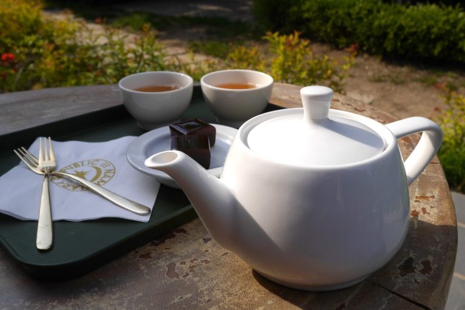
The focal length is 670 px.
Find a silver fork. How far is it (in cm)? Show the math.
Position in the image: (87, 184)
Endpoints: (13, 150), (148, 213)
Size in pixels = √((148 - 13)² + (213 - 150)²) = 149 px
True size ≈ 13.5 cm
Depth = focal length · true size / size in pixels = 670 · 13.5 / 149 = 60.7 cm
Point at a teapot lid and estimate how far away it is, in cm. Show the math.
Position in the image: (315, 135)
Endpoints: (249, 133), (382, 139)
Size in pixels = √((382 - 249)² + (139 - 133)²) = 133 px
True size ≈ 9.8 cm
Depth = focal length · true size / size in pixels = 670 · 9.8 / 133 = 49.4 cm
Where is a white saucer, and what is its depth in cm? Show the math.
Position in the image: (164, 143)
Endpoints: (126, 155), (229, 147)
Size in pixels = √((229 - 126)² + (155 - 147)²) = 103 px
True size ≈ 10.7 cm
Depth = focal length · true size / size in pixels = 670 · 10.7 / 103 = 69.6 cm
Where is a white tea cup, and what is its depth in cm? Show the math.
Position in the image: (156, 97)
Endpoints: (123, 99), (191, 94)
Size in pixels = √((191 - 123)² + (99 - 94)²) = 68 px
True size ≈ 7.9 cm
Depth = focal length · true size / size in pixels = 670 · 7.9 / 68 = 77.8 cm
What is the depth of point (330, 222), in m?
0.469
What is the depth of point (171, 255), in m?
0.561
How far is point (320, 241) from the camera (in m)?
0.473
